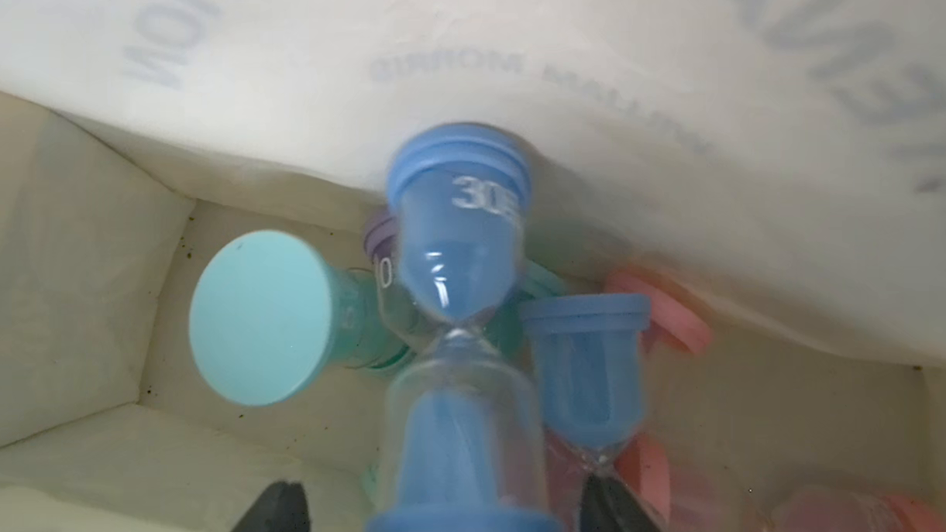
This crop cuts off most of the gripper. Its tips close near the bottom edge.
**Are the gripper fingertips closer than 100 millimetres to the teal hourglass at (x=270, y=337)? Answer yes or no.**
yes

